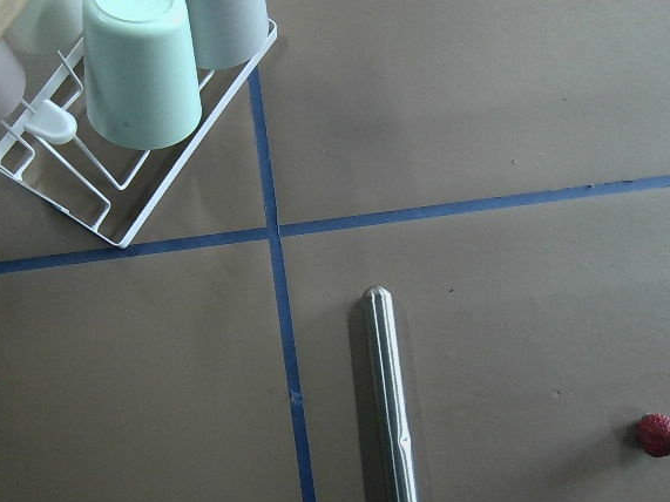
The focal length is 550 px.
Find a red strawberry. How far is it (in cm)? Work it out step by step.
Position in the image: (655, 446)
Opposite edges: (653, 414), (653, 456)
Apparent span = 456 - 414 = 42 px
Physical span ≈ 3.1 cm
Distance from the camera = focal length * physical span / apparent span = 550 * 3.1 / 42 = 40.6 cm
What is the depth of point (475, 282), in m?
0.439
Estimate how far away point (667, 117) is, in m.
0.457
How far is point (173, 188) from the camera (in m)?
0.447
